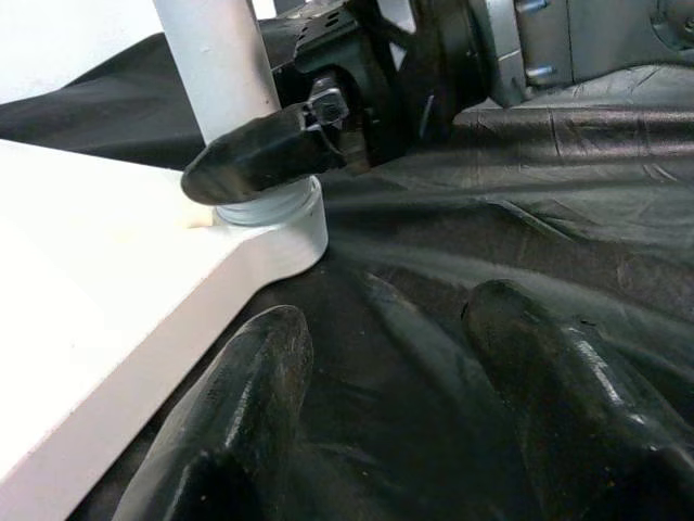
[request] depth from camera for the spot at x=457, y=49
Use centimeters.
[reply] It's about 13.9 centimeters away.
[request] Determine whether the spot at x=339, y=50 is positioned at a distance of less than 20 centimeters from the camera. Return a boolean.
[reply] True
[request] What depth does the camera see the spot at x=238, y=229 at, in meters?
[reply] Close to 0.186 meters.
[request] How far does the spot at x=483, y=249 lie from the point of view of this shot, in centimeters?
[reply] It's roughly 21.4 centimeters from the lens.
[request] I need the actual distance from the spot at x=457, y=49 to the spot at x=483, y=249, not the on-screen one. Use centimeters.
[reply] Around 10.2 centimeters.
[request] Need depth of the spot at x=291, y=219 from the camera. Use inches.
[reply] Estimated at 7.4 inches.
